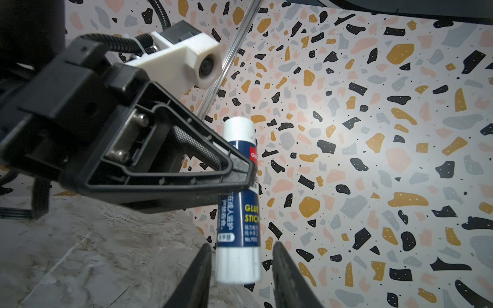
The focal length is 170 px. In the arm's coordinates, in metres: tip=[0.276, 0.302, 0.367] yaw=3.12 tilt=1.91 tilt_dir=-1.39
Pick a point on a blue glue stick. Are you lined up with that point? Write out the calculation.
Blue glue stick: at (241, 202)
Going straight down, the gripper lands at: (240, 251)
Offset right in the image ~ -0.011 m
Offset up in the image ~ 0.003 m
Image right, in the arm's axes = (cos(yaw), sin(yaw)) = (cos(3.12), sin(3.12)) = (-1.000, 0.022)
Image up, in the arm's axes = (-sin(yaw), cos(yaw)) = (-0.022, -1.000)
Move = offset right * image right + offset up * image up = -0.011 * (-1.000, 0.022) + 0.003 * (-0.022, -1.000) = (0.011, -0.003) m
New position = tip + move = (0.276, 0.302) + (0.011, -0.003) = (0.287, 0.299) m
Distance to move = sqrt(0.011**2 + (-0.003)**2) = 0.011 m
Lined up (within 0.02 m)? 0.011 < 0.02, so yes
